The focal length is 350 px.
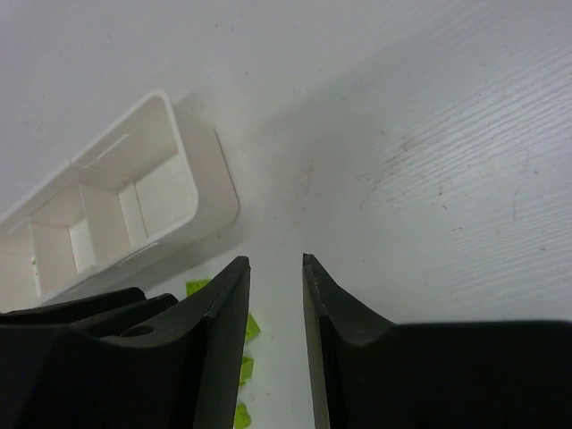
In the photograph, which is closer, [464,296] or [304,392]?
[464,296]

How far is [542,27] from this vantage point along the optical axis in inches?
7.38

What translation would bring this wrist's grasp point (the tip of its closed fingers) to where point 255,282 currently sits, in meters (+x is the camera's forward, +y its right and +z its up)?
(0.115, -0.019, -0.030)

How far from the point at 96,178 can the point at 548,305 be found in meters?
0.338

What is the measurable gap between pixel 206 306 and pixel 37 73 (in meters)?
0.485

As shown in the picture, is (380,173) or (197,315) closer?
(197,315)

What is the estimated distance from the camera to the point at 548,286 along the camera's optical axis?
0.592 ft

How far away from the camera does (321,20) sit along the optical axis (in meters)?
0.250

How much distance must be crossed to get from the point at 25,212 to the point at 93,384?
0.361 metres

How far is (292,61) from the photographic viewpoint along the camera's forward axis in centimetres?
25.9

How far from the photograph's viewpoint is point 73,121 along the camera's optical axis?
38.7 centimetres

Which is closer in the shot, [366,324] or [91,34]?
[366,324]

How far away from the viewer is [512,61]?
193mm

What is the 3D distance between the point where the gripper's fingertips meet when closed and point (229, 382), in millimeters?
57

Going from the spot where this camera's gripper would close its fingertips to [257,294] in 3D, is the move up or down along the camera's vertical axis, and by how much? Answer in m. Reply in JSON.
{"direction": "down", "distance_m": 0.038}

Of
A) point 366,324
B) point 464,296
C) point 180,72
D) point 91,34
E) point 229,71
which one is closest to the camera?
point 366,324

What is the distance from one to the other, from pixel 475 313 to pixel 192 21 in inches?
12.47

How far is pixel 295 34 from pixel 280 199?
12.3 cm

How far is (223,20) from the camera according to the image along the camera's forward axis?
11.54 inches

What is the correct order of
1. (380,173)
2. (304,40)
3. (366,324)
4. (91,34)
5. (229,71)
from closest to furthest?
(366,324)
(380,173)
(304,40)
(229,71)
(91,34)

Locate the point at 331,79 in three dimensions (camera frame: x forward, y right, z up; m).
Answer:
(0.244, 0.030, 0.095)

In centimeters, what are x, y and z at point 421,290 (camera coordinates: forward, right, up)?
(20.9, 7.9, -4.4)

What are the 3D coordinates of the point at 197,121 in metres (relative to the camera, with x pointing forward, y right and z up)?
(0.262, -0.068, 0.071)

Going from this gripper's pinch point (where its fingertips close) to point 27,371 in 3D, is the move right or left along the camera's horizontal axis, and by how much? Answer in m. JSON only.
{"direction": "left", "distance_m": 0.018}

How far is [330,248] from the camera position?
238 mm

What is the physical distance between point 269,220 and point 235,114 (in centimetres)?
9.1

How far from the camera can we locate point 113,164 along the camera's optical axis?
0.299 meters
